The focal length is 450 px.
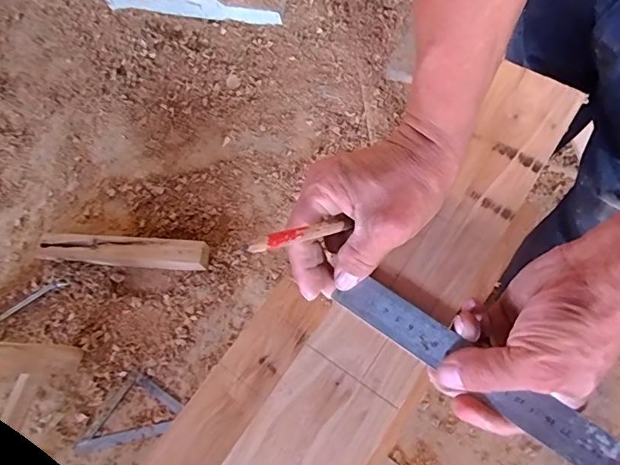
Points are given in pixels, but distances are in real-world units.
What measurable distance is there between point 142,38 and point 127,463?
122.3 centimetres

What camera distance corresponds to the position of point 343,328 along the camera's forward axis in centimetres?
32.1

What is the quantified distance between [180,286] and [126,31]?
89.8cm

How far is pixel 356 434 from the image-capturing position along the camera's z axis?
29.0 centimetres

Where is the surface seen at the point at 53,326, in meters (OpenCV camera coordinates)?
(-0.616, 0.227, 1.134)

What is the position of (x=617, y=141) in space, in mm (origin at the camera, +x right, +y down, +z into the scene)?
(343, -102, 487)

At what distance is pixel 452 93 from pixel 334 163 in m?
0.086

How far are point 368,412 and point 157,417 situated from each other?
87.1 cm

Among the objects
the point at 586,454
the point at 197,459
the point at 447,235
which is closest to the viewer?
the point at 586,454

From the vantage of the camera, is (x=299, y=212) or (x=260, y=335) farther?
(x=260, y=335)

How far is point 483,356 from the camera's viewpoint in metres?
0.272

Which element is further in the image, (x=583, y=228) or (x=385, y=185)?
(x=583, y=228)

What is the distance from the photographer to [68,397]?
3.505 ft

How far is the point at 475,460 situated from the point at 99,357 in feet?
2.861

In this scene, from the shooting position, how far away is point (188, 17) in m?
1.478

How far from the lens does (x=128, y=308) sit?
1.139 m

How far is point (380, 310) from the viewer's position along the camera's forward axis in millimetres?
318

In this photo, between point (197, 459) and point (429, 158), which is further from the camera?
point (197, 459)

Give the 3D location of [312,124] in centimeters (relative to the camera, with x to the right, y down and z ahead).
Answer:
(0.9, -31.2, 131.5)

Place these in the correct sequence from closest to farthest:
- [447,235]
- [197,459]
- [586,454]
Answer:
[586,454] → [447,235] → [197,459]

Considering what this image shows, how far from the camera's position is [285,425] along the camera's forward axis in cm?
29.8

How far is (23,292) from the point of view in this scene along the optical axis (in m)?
1.180

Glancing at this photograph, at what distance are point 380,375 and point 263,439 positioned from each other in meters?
0.086
